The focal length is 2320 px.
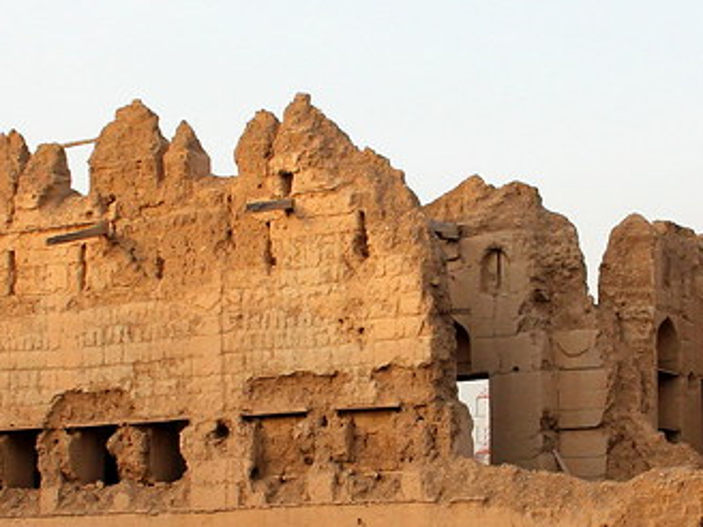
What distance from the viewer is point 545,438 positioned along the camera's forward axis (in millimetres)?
21766

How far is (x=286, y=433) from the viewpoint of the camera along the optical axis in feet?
73.0

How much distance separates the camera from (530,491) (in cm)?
1969

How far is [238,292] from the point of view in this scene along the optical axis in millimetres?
22595

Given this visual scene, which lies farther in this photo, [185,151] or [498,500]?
[185,151]

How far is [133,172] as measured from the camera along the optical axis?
77.8 feet

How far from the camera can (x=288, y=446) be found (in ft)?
72.8

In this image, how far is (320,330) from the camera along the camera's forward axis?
71.6 ft

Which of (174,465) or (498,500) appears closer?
(498,500)

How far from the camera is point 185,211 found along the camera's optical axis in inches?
913

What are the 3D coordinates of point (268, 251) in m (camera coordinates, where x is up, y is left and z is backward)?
(0.11, 0.80, -22.45)

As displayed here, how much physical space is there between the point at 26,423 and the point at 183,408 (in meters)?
2.04

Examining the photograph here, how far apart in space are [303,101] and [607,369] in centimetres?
392

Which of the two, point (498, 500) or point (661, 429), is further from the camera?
point (661, 429)

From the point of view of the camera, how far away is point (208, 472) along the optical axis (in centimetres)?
2240

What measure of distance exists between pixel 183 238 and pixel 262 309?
134cm

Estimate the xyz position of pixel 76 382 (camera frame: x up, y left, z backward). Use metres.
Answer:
(-1.22, 2.81, -23.70)

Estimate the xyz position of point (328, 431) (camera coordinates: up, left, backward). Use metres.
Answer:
(-1.58, 0.21, -21.74)

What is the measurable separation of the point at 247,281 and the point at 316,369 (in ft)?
4.29

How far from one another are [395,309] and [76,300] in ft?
13.5

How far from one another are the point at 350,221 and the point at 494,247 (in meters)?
1.62
